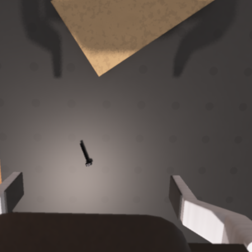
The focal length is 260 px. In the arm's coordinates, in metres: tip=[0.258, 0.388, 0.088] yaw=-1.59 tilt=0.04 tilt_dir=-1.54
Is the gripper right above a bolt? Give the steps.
Bolt: pixel (88, 162)
Where the gripper would land: (99, 137)
Gap right in the picture ≈ -0.011 m
Gap up in the picture ≈ -0.026 m
Picture right, in the arm's axes = (cos(yaw), sin(yaw)) = (cos(-1.59), sin(-1.59)) = (-0.019, -1.000)
Picture up, in the arm's axes = (-sin(yaw), cos(yaw)) = (1.000, -0.019)
Move = gap right × picture right + gap up × picture up = -0.011 × (-0.019, -1.000) + (-0.026) × (1.000, -0.019) = (-0.026, 0.011) m
New position = tip + move = (0.258, 0.388) + (-0.026, 0.011) = (0.232, 0.399) m
Distance to move = √((-0.026)² + 0.011²) = 0.028 m
Lined up (within 0.02 m)? 0.028 ≥ 0.02, so no
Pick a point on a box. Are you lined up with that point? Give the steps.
Box: pixel (128, 14)
Where the gripper would land: (99, 137)
Gap right in the picture ≈ 0.025 m
Gap up in the picture ≈ 0.117 m
Picture right, in the arm's axes = (cos(yaw), sin(yaw)) = (cos(-1.59), sin(-1.59)) = (-0.019, -1.000)
Picture up, in the arm's axes = (-sin(yaw), cos(yaw)) = (1.000, -0.019)
Move = gap right × picture right + gap up × picture up = 0.025 × (-0.019, -1.000) + 0.117 × (1.000, -0.019) = (0.117, -0.027) m
New position = tip + move = (0.258, 0.388) + (0.117, -0.027) = (0.375, 0.361) m
Distance to move = √(0.117² + (-0.027)²) = 0.120 m
Lined up (within 0.02 m)? 0.120 ≥ 0.02, so no
